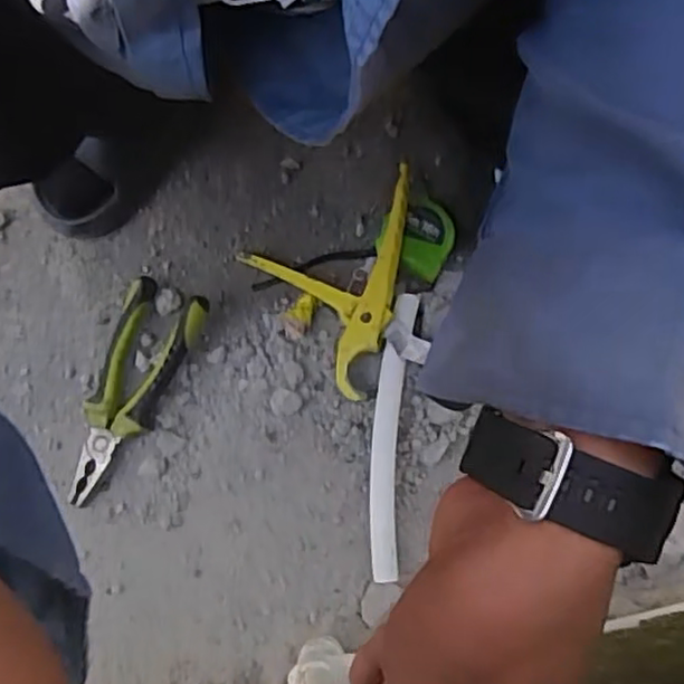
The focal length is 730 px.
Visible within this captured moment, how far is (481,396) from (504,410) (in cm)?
1.6

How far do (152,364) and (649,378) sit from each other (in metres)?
0.50

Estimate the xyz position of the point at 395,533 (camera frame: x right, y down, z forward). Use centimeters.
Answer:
(4.3, 15.4, 58.9)

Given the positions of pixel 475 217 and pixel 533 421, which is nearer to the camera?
pixel 533 421

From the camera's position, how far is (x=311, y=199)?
683 millimetres

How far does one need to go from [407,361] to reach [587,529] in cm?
41.3

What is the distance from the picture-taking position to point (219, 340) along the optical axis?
64.8 cm

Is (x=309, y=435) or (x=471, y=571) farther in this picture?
(x=309, y=435)

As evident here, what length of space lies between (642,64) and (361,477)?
17.29 inches

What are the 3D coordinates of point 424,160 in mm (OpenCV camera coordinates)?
(78, -172, 694)

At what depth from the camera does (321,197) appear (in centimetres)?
68.2

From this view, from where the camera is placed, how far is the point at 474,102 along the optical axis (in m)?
0.67

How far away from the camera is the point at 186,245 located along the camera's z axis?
67.4 cm

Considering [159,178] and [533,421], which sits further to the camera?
[159,178]

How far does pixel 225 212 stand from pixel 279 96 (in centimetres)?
31.2

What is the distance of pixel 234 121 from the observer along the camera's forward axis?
2.325 feet

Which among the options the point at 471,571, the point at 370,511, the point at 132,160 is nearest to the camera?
the point at 471,571

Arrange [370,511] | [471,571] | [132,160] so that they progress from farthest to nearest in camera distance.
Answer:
[132,160] → [370,511] → [471,571]

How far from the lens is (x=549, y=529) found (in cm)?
20.6

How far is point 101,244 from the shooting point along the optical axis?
0.68 meters

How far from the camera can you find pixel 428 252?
2.097 feet

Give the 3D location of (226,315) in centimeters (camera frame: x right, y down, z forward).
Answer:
(-10.4, -2.4, 65.6)

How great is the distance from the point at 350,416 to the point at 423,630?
0.41 meters
